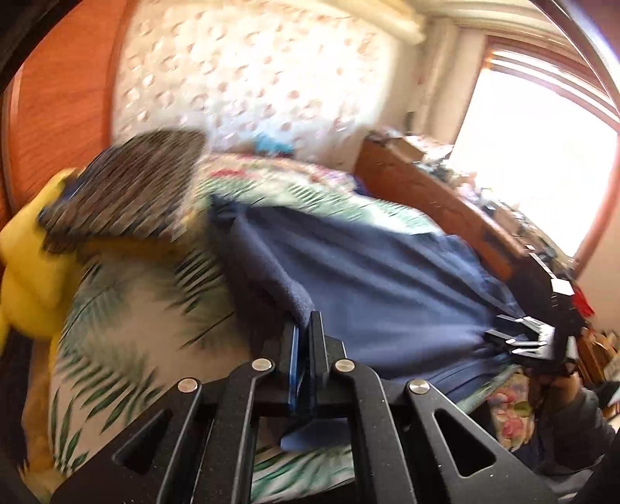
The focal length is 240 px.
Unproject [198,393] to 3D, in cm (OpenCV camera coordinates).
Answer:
(-3.4, 4.2, 6.3)

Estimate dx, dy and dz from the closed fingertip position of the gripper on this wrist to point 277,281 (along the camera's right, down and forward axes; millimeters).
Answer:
(-16, -23, 17)

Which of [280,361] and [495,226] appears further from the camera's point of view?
[495,226]

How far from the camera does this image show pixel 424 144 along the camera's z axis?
1675 millimetres

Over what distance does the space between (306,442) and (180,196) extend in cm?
24.1

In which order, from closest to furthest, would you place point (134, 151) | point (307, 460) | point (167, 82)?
1. point (307, 460)
2. point (134, 151)
3. point (167, 82)

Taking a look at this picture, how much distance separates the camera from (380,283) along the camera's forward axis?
27.0 cm

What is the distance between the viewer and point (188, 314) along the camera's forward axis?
194 millimetres

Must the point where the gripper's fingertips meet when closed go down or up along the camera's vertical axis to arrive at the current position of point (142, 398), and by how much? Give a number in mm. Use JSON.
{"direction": "down", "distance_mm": 64}

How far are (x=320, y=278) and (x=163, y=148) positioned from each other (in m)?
0.297

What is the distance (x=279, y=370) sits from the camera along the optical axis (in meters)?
0.077

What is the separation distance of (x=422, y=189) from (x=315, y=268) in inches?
63.41

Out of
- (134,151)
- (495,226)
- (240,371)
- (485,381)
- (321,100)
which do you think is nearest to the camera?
(240,371)

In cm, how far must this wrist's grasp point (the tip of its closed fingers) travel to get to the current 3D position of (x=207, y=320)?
10.8

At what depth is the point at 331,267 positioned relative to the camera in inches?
10.26

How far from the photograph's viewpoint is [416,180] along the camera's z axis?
1562 millimetres

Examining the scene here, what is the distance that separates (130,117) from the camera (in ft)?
4.199

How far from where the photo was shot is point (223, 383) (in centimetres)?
7.0

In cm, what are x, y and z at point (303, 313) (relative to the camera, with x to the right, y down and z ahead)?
(0.0, 2.5, 11.7)

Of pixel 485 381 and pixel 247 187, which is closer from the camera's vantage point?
pixel 485 381

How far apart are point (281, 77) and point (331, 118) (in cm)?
57.5

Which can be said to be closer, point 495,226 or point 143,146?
point 143,146

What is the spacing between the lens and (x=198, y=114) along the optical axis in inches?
59.12

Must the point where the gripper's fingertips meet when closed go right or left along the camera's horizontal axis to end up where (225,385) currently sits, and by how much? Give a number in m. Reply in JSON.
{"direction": "left", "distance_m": 0.025}

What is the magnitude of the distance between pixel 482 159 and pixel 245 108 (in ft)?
6.501

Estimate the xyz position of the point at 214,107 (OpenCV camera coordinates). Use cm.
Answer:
(-70.8, -121.9, 151.2)

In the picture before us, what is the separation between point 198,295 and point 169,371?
0.270 ft
